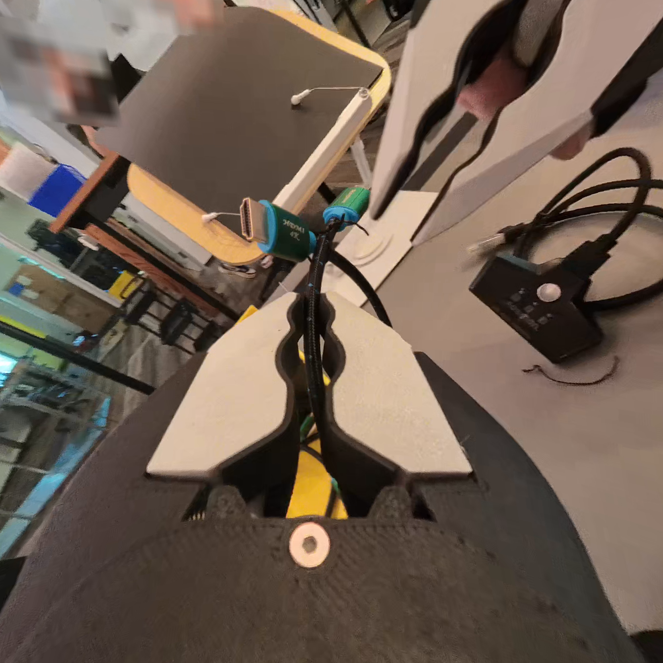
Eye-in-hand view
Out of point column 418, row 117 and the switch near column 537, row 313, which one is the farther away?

The switch near column 537, row 313.

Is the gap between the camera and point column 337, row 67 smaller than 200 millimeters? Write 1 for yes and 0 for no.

0

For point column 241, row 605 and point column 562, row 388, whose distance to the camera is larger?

Point column 562, row 388.

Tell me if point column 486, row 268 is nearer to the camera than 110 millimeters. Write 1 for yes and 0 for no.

0

